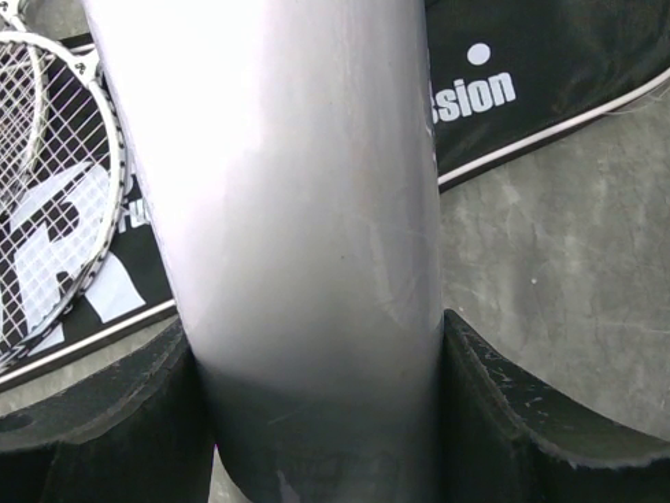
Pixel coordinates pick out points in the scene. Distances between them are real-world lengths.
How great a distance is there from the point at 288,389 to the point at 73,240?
0.937 feet

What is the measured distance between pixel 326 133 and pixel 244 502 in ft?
0.26

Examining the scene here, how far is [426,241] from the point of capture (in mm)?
104

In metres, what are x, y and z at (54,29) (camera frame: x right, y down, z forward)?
(-0.185, -0.146, 0.395)

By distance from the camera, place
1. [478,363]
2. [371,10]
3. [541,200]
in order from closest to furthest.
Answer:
[371,10]
[478,363]
[541,200]

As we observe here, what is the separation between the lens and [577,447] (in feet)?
0.22

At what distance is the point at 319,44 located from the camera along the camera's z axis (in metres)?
0.08

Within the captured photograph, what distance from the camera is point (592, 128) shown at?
0.27 meters

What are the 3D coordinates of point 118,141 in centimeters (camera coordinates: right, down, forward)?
(-12.2, -6.2, 33.9)

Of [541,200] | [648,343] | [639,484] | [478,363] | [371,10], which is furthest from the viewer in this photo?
[541,200]

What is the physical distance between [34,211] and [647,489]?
1.247ft

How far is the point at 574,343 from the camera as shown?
0.840 ft

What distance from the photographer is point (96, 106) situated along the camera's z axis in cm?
35.4

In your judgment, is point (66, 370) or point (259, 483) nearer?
point (259, 483)

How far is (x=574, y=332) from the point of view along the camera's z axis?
25.7 cm

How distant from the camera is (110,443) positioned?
0.07 meters

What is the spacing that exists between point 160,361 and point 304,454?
0.03 meters

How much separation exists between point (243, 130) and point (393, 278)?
35 mm

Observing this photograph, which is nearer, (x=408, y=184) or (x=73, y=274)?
(x=408, y=184)

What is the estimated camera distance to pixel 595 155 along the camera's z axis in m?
0.26

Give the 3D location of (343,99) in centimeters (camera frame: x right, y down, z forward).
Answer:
(0.1, -2.2, 8.7)

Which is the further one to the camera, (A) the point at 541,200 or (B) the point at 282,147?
(A) the point at 541,200

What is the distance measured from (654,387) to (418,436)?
0.578 feet
